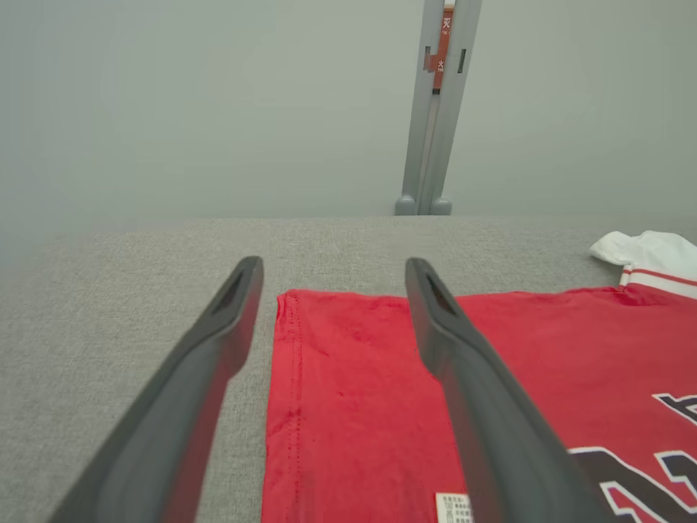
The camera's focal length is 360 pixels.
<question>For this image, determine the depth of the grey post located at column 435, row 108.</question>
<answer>60.9 centimeters</answer>
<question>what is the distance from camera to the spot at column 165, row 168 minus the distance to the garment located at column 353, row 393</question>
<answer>42.5 centimeters</answer>
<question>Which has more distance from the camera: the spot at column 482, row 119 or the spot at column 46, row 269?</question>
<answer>the spot at column 482, row 119</answer>
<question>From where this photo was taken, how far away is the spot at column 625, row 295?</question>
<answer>27.5 centimeters</answer>
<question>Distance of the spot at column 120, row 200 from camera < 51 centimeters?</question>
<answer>no</answer>
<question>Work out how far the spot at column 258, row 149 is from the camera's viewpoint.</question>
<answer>62.7 centimeters</answer>
